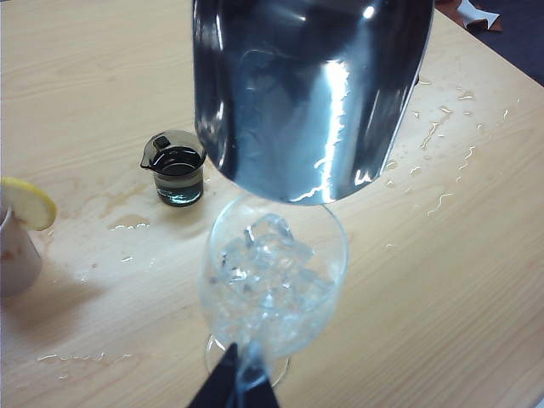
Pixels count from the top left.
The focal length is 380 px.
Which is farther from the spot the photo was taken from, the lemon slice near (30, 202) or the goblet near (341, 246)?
goblet
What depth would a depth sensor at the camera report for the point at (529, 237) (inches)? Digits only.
17.8
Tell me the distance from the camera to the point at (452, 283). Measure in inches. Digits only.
15.9
